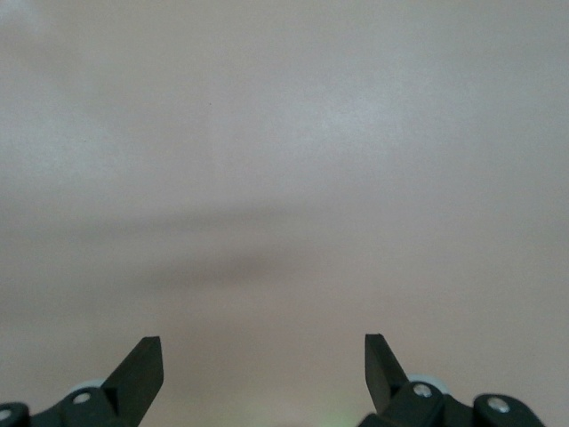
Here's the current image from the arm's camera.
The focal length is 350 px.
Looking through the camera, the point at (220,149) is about 613 millimeters away.
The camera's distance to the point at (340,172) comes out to 614 millimeters.
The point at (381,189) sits 617 millimeters from the camera.
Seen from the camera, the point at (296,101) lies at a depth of 594 millimeters.
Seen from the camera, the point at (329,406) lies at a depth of 696 millimeters.
